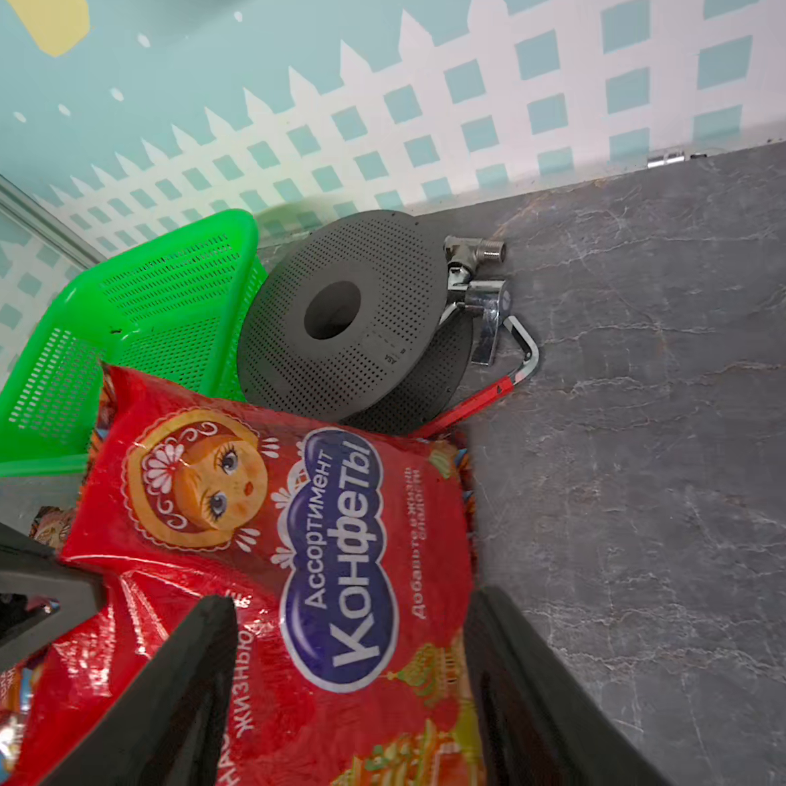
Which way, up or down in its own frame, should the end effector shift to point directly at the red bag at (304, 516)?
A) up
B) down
B
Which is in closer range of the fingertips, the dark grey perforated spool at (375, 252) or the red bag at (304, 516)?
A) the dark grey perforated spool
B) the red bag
B
